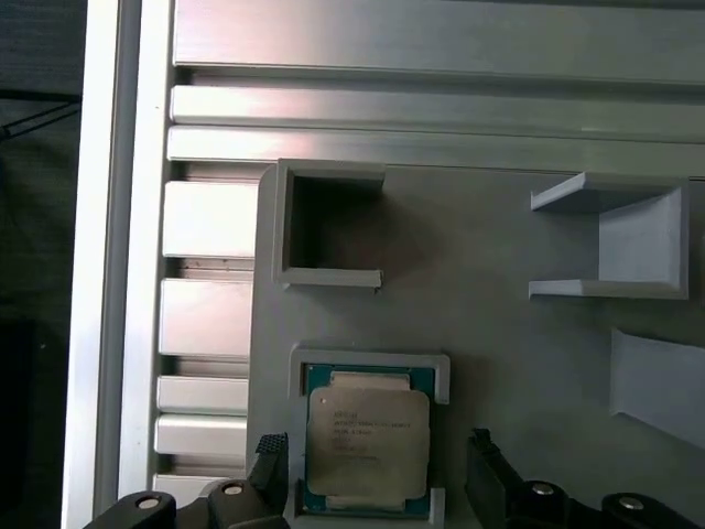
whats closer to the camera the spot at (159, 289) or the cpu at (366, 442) The cpu at (366, 442), I think.
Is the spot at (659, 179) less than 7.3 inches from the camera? yes
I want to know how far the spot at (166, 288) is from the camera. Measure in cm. Close to 17.7 centimeters.
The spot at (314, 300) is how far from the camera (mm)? The depth is 169 millimeters.
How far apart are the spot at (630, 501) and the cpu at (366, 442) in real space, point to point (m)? They're about 0.080 meters apart.
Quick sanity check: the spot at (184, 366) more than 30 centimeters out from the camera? no
